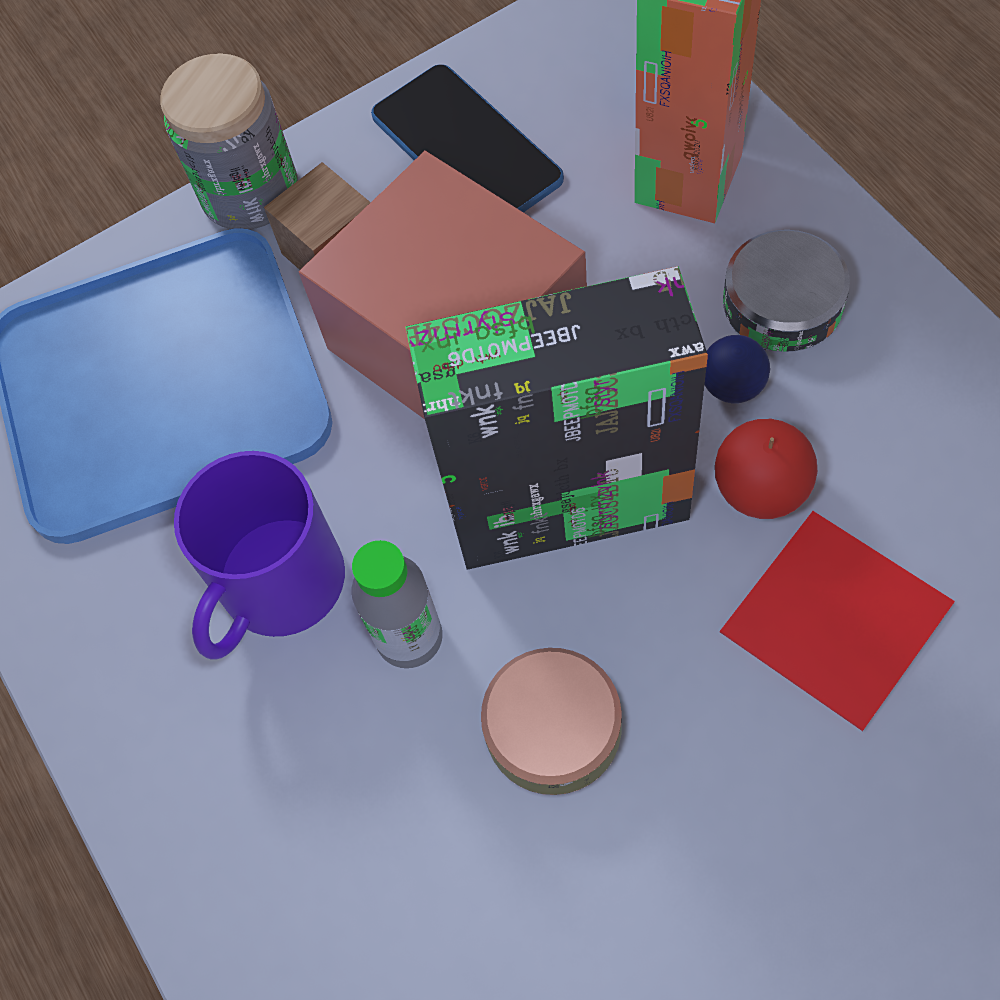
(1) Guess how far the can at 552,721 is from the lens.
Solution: approximately 30.9 in
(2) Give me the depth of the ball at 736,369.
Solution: approximately 34.2 in
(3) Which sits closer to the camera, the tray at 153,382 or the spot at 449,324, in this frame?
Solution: the spot at 449,324
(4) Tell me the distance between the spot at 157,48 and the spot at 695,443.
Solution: approximately 74.8 in
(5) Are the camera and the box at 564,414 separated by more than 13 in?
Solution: yes
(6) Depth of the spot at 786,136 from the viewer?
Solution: approximately 39.5 in
